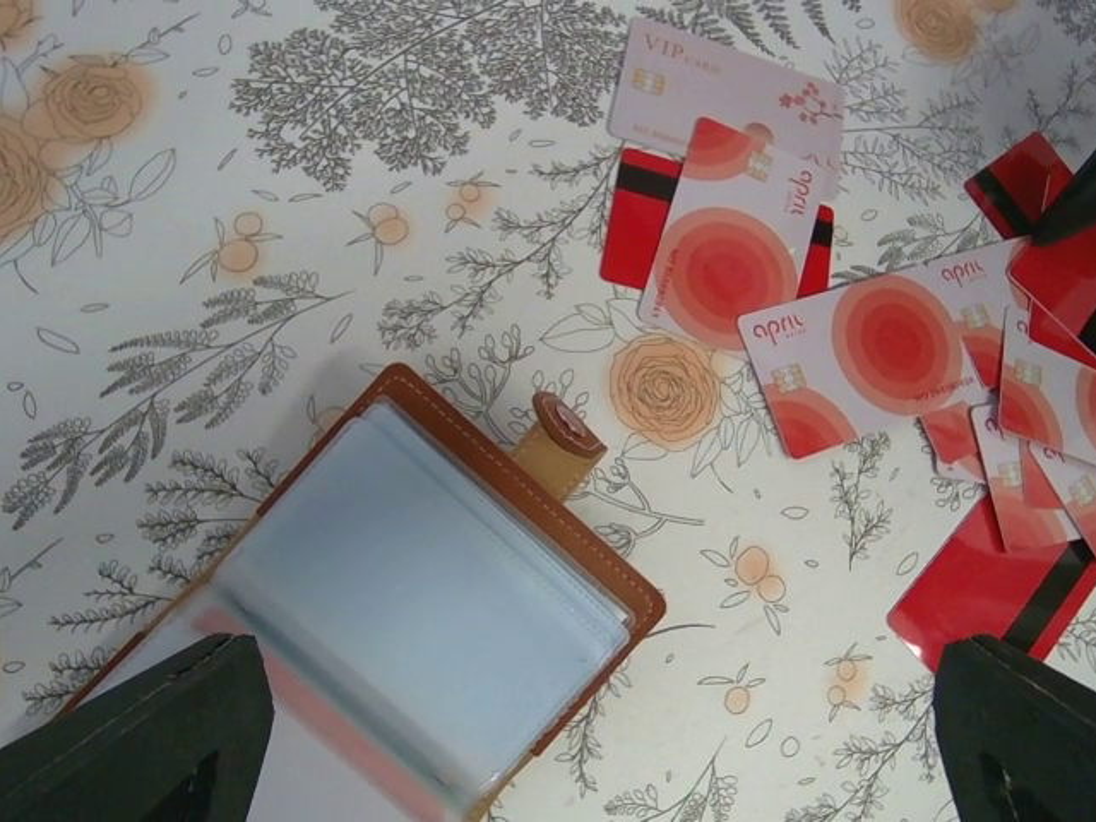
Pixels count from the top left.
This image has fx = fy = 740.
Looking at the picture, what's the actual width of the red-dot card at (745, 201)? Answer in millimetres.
Something like 53 mm.
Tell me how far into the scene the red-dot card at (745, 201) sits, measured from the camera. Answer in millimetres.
Approximately 273 mm.
